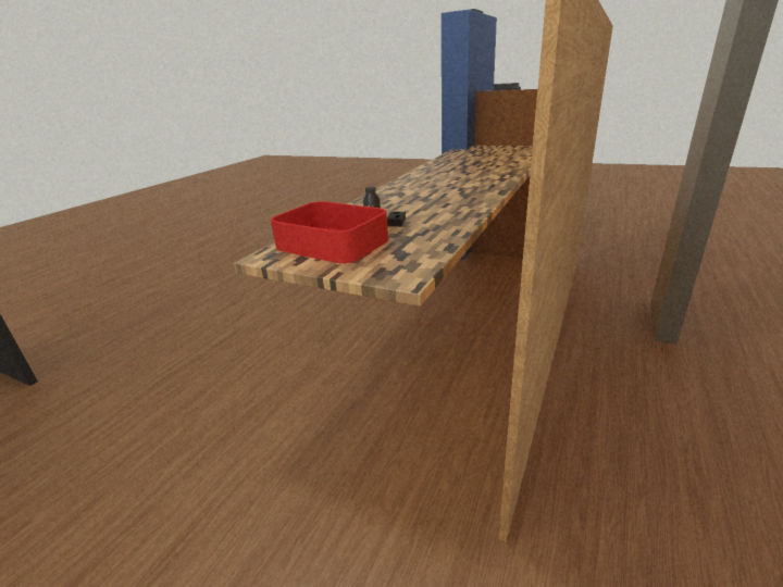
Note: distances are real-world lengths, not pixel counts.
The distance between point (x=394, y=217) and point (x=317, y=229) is 12.0 inches.
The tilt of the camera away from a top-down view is 63 degrees.
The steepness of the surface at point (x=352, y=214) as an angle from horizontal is 90 degrees.
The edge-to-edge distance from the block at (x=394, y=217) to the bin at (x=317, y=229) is 2.9 inches.
